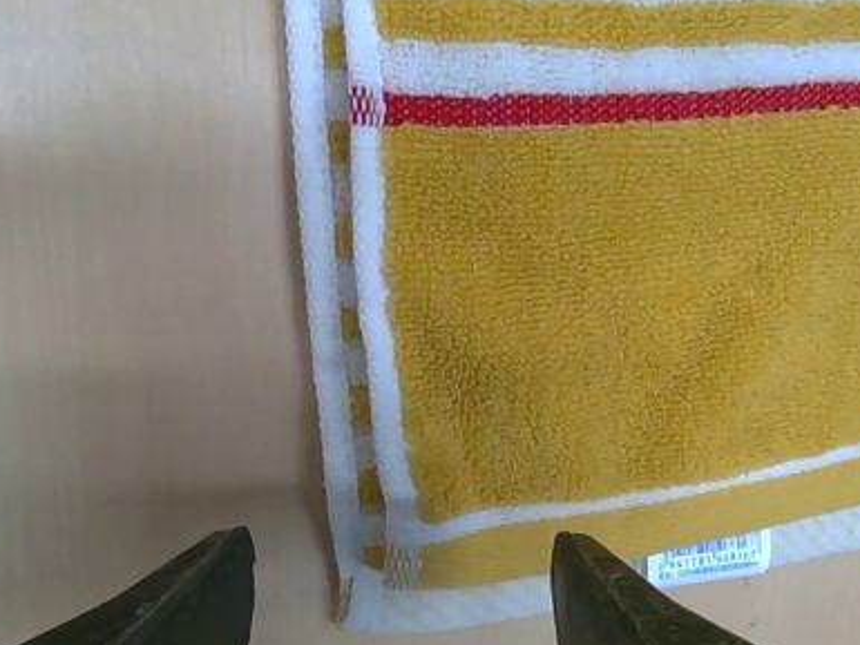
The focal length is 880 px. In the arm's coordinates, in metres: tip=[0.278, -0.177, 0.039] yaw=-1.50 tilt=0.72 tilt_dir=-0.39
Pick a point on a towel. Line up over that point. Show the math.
Towel: at (724, 219)
Going straight down, the gripper lands at: (360, 508)
Offset right in the picture ≈ 0.077 m
Offset up in the picture ≈ 0.054 m
Picture right, in the arm's axes = (cos(yaw), sin(yaw)) = (cos(-1.50), sin(-1.50)) = (0.071, -0.997)
Picture up, in the arm's axes = (-sin(yaw), cos(yaw)) = (0.997, 0.071)
Move = offset right × picture right + offset up × picture up = 0.077 × (0.071, -0.997) + 0.054 × (0.997, 0.071) = (0.059, -0.073) m
New position = tip + move = (0.278, -0.177) + (0.059, -0.073) = (0.337, -0.250) m
Distance to move = √(0.059² + (-0.073)²) = 0.094 m
Lined up before moving (within 0.02 m)? 0.094 ≥ 0.02, so no
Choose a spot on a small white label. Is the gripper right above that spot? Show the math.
Small white label: at (744, 554)
Going straight down, the gripper lands at: (360, 508)
Offset right in the picture ≈ 0.096 m
Offset up in the picture ≈ -0.025 m
Picture right, in the arm's axes = (cos(yaw), sin(yaw)) = (cos(-1.50), sin(-1.50)) = (0.071, -0.997)
Picture up, in the arm's axes = (-sin(yaw), cos(yaw)) = (0.997, 0.071)
Move = offset right × picture right + offset up × picture up = 0.096 × (0.071, -0.997) + (-0.025) × (0.997, 0.071) = (-0.018, -0.097) m
New position = tip + move = (0.278, -0.177) + (-0.018, -0.097) = (0.260, -0.274) m
Distance to move = √((-0.018)² + (-0.097)²) = 0.099 m
Lined up (within 0.02 m)? 0.099 ≥ 0.02, so no
